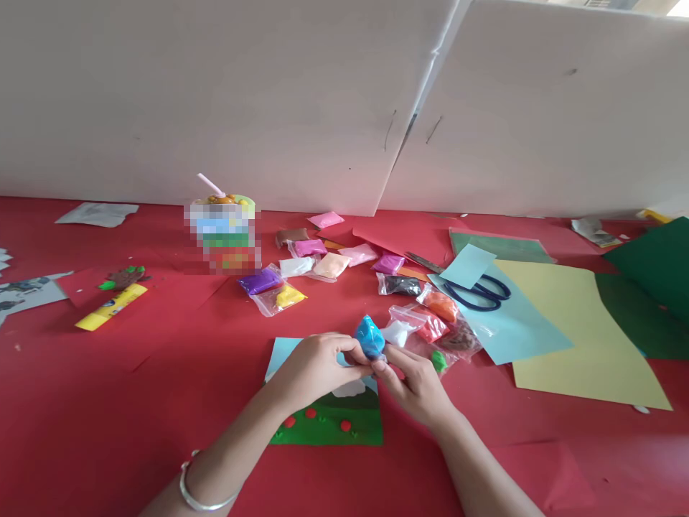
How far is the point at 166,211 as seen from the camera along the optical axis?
51.0 cm

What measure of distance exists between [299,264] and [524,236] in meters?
0.548

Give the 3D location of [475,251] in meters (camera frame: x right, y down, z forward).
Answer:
(0.276, -0.019, 0.504)

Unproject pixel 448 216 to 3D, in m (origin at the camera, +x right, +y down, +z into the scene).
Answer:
(0.261, -0.142, 0.603)

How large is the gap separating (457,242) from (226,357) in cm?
51.3

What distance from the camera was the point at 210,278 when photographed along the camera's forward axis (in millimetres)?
408

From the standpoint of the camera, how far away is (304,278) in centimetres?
42.4

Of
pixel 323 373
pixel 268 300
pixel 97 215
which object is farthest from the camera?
pixel 97 215

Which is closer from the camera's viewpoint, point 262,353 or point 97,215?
point 262,353

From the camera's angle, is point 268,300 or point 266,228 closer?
point 268,300

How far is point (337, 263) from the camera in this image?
430 mm

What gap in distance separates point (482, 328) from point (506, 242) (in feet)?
0.957

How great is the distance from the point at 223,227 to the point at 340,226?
0.248m

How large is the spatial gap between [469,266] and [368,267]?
0.202 metres

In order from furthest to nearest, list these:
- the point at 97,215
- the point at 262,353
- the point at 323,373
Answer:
1. the point at 97,215
2. the point at 262,353
3. the point at 323,373

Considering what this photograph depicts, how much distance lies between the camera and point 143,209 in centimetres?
50.9

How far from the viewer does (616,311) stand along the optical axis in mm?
433

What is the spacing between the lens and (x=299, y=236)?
1.585 feet

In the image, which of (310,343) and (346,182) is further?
(346,182)

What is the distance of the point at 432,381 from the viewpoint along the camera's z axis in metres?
0.252

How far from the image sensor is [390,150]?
0.407 m

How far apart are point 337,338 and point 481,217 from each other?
57.4 cm

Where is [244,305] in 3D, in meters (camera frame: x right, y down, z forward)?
(-0.165, 0.102, 0.372)
